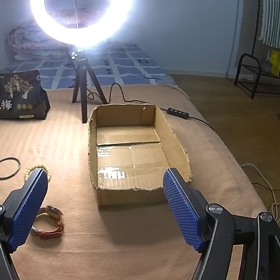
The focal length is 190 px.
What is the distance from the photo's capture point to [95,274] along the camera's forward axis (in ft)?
0.732

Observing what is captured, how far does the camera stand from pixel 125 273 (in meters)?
0.232

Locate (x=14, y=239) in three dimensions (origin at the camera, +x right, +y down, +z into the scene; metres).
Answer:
(-0.048, 0.043, 0.058)

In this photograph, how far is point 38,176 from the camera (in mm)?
95

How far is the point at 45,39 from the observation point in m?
1.008

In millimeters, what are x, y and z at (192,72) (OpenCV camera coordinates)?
(594, -711, 1940)

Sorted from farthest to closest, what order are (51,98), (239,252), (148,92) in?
1. (148,92)
2. (51,98)
3. (239,252)

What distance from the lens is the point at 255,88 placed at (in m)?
1.543

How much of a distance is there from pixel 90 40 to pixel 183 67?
1.650 meters

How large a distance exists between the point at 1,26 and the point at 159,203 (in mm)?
1333

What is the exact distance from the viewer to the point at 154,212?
12.66 inches

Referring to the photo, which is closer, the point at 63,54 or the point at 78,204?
the point at 78,204

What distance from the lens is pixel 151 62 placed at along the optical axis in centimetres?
110.5

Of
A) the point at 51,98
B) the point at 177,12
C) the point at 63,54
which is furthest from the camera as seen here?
the point at 177,12

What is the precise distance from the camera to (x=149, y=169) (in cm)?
39.5

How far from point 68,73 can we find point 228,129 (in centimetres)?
103.7

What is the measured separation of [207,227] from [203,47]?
2078mm

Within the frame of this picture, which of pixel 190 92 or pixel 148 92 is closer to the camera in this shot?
pixel 148 92

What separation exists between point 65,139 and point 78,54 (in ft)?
0.773

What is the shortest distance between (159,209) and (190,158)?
161 mm

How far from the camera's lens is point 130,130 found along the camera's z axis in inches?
19.37

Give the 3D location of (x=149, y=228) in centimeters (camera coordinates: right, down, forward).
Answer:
(2.1, 14.8, 29.7)
